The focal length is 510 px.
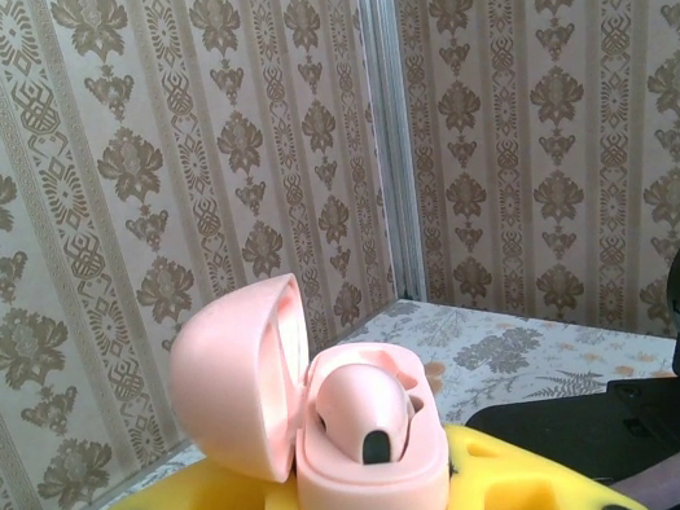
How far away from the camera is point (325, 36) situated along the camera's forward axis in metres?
0.71

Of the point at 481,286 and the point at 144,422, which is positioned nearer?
the point at 144,422

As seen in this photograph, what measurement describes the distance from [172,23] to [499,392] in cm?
52.3

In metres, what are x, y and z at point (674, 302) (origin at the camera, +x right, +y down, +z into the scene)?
(0.110, 0.016, 0.160)

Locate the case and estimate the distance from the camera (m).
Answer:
[360, 469], 0.059 m

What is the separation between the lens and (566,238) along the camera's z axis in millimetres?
696

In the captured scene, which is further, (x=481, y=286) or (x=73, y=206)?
(x=481, y=286)

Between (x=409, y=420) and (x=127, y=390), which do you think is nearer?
(x=409, y=420)

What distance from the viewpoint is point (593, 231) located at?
0.67 metres

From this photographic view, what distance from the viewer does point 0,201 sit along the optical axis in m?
0.43

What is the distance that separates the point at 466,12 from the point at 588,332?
45.9cm

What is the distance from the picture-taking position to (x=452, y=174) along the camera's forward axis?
0.78 m

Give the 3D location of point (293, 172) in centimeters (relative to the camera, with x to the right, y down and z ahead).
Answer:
(-6.2, -11.0, 68.1)

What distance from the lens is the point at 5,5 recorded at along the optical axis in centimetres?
42.5

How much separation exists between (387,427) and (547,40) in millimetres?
694

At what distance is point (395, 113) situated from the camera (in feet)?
2.60

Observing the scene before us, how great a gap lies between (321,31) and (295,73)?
0.267 feet

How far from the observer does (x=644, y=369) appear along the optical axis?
0.53 meters
